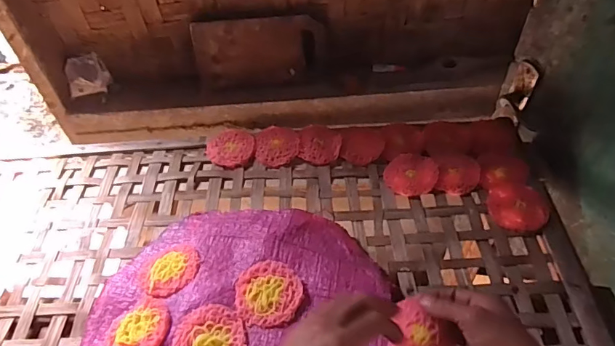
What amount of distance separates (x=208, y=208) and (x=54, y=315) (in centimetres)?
23.6

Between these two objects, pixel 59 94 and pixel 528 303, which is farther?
pixel 59 94

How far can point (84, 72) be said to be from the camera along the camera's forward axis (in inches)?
38.75

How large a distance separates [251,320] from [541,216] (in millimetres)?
411

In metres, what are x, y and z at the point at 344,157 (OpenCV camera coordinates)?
(0.059, -0.025, 0.712)

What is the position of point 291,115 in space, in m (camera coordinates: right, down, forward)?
(-0.037, -0.129, 0.994)

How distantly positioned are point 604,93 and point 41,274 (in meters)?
0.786

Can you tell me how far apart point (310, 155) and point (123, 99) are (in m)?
0.551

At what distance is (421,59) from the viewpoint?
1.014m

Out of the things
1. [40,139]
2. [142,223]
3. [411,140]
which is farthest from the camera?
[40,139]

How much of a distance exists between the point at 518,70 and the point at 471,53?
316 millimetres

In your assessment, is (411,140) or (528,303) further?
(411,140)

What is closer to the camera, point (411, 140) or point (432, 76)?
point (411, 140)

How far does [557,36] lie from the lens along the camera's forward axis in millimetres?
626

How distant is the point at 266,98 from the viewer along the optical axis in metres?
1.008

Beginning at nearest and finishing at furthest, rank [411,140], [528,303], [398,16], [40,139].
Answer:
[528,303], [411,140], [398,16], [40,139]

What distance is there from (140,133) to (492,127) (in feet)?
2.476

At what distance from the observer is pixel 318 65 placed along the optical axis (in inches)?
39.00

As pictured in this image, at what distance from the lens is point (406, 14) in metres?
0.957

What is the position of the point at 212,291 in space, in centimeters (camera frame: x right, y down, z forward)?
(-11.3, 14.0, 52.8)

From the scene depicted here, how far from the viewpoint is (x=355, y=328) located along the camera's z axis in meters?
0.376

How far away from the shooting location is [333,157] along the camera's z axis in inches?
28.04

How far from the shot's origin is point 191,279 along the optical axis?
545 millimetres
